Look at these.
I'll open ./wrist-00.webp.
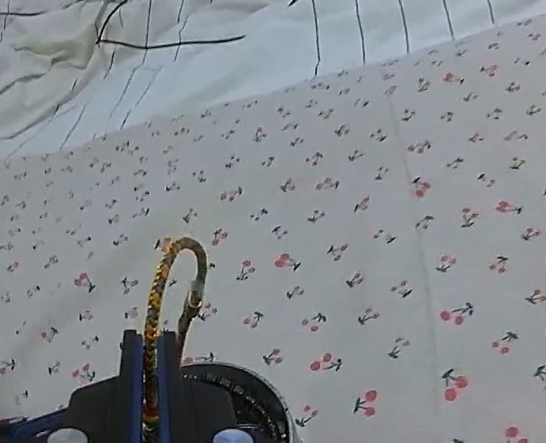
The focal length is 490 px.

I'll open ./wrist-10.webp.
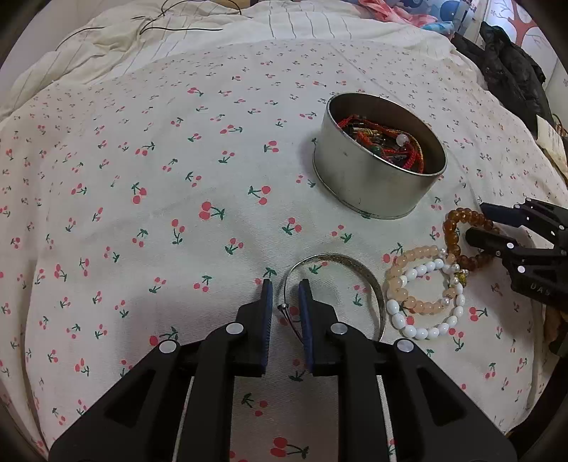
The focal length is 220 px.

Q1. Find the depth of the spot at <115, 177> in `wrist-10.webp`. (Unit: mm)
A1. I'd estimate 144 millimetres.

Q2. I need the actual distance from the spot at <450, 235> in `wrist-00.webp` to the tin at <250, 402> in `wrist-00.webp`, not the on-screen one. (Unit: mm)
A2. ~161 millimetres

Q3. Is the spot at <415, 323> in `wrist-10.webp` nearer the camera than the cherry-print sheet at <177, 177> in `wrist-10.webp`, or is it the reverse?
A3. That would be the spot at <415, 323> in `wrist-10.webp`.

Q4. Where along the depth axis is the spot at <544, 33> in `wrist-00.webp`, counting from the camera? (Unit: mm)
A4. Its depth is about 396 millimetres.

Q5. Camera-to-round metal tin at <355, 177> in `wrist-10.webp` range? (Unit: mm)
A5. It's 128 millimetres away.

